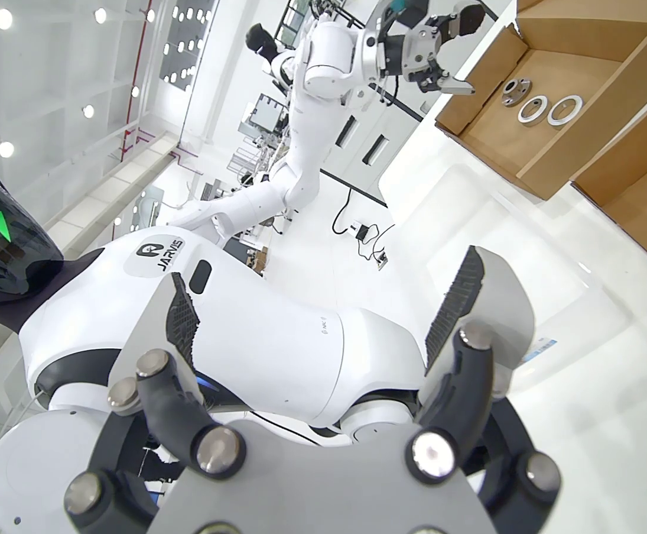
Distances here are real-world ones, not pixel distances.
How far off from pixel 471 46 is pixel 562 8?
1.878 ft

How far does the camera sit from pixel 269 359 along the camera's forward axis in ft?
1.420

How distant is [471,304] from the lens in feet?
0.263

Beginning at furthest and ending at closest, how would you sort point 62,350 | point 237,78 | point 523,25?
point 237,78
point 523,25
point 62,350

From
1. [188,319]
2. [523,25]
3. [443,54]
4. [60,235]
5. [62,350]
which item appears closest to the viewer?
[188,319]

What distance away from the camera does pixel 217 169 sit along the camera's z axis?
6234mm

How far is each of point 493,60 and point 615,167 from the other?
1.260ft

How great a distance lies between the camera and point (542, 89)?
0.444 m

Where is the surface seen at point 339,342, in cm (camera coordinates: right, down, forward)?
(2.1, 13.3, 50.1)

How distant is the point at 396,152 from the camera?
3.457ft

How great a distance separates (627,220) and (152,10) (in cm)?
720.3

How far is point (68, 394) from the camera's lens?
318mm

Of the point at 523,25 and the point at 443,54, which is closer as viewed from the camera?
the point at 523,25

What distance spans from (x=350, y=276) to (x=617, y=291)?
201.5 centimetres

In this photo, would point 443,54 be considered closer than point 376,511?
No

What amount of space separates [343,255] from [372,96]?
1.667m

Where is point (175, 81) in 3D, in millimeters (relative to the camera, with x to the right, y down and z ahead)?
(-3134, -3864, 5734)

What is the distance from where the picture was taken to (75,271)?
1.332 feet

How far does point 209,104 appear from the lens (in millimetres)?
5896

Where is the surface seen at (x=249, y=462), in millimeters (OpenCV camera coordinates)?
(-15, 38, 56)

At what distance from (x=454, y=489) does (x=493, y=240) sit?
46.0 cm

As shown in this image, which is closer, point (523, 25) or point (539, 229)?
point (539, 229)

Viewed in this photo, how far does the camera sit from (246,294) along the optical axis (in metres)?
0.459
